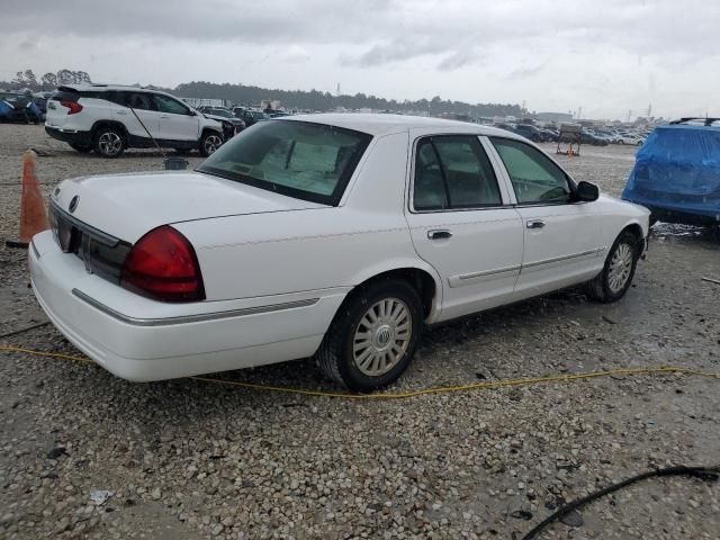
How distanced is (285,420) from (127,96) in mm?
12963

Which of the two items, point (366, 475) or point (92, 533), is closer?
point (92, 533)

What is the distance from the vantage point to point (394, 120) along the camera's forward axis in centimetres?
373

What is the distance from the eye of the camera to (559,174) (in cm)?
465

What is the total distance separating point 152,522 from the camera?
7.79 ft

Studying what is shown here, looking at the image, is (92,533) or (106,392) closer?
(92,533)

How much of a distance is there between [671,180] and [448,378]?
648 cm

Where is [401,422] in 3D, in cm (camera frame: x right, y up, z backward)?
(22, -82, -324)

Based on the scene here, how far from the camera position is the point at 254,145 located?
3.83 metres

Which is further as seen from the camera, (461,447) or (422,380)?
(422,380)

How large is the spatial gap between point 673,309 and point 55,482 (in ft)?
17.0

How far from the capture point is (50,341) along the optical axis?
3.78 m

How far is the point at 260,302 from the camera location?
280 cm

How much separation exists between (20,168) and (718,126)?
39.7ft

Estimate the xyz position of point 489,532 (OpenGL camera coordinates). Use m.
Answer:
(0.54, -1.08, -2.48)

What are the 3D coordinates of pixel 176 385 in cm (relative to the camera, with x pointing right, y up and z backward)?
(-104, -65, -339)

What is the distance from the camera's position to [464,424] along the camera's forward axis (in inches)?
128

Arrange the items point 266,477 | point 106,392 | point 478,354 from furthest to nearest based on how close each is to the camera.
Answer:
point 478,354 > point 106,392 > point 266,477

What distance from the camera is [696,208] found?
27.5 feet

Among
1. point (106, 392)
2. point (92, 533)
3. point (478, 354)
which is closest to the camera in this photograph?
point (92, 533)

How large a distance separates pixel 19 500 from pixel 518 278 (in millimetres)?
3158

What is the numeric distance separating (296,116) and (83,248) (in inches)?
68.0

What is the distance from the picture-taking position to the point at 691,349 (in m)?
4.61
